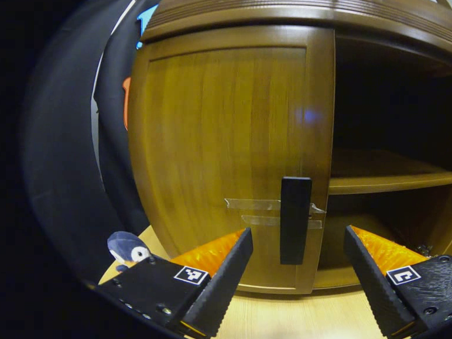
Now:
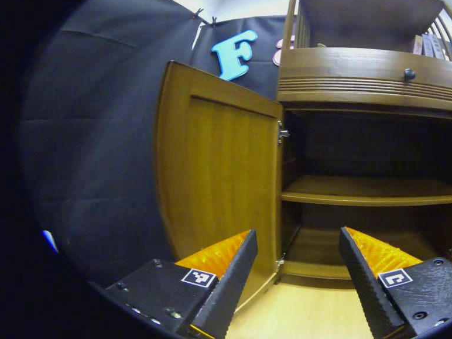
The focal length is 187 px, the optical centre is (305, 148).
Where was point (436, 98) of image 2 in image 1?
[385, 19]
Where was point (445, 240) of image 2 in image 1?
[411, 231]
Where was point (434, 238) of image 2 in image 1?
[396, 226]
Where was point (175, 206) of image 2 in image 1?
moved
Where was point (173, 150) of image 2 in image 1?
moved
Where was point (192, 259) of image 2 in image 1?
on the gripper
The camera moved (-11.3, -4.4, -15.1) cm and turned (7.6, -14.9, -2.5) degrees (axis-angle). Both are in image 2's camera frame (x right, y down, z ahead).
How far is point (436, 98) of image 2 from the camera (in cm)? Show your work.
Same point in image 1: (385, 19)
Lens distortion: too large to triangulate
Estimated depth ≈ 31.1 cm
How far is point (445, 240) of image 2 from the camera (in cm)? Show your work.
Same point in image 1: (411, 231)
Lens distortion: too large to triangulate
Estimated depth ≈ 42.0 cm
